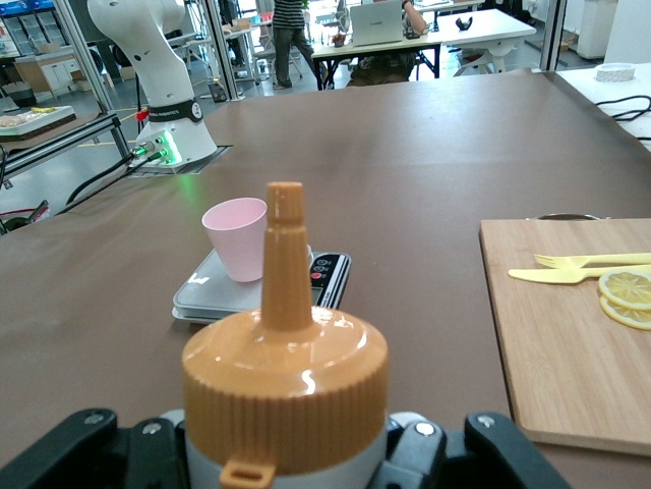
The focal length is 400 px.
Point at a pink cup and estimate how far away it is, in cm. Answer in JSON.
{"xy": [240, 252], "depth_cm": 44.9}
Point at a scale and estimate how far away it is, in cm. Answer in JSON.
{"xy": [209, 295], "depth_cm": 47.5}
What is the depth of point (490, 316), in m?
0.44
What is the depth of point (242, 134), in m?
1.16
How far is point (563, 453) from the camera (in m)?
0.30
